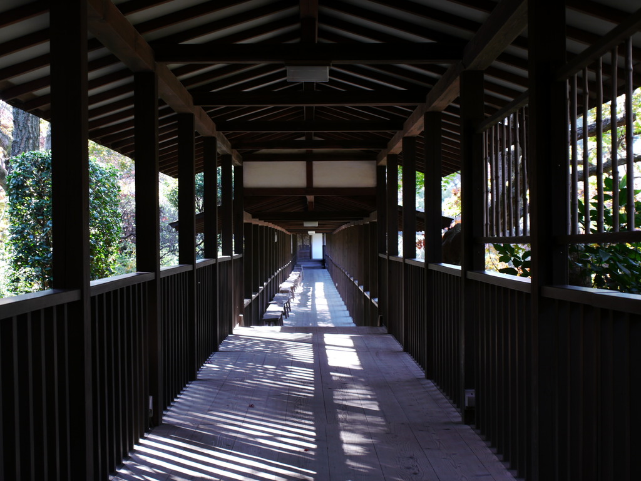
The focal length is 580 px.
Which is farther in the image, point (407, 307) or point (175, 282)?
point (407, 307)

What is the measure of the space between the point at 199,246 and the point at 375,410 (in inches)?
817

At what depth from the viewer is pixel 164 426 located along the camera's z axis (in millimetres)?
3816

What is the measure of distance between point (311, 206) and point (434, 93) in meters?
6.88

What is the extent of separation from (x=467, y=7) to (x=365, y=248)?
8996mm

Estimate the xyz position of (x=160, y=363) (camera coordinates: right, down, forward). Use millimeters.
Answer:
(-1092, 840, 3959)

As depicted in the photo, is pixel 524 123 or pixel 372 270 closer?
pixel 524 123

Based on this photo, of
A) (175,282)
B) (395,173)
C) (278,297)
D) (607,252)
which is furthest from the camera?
(278,297)

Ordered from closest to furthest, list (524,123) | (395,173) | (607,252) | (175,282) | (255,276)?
(524,123), (607,252), (175,282), (395,173), (255,276)

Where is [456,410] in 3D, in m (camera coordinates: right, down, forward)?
(0.98, 1.23, 4.19)

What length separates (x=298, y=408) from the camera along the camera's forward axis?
14.0ft

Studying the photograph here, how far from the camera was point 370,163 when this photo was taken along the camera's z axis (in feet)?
30.8

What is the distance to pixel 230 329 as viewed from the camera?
7668 mm

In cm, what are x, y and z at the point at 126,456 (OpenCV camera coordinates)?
(-109, 121, 325)

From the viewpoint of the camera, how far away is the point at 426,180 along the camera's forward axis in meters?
5.18

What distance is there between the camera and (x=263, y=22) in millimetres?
4535

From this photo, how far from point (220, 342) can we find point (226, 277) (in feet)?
2.91

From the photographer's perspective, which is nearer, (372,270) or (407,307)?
(407,307)

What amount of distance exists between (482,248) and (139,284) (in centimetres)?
226

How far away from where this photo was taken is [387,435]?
3.65m

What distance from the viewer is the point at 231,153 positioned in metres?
7.89

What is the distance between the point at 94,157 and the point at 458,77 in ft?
76.2

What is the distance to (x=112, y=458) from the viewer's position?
3023 millimetres
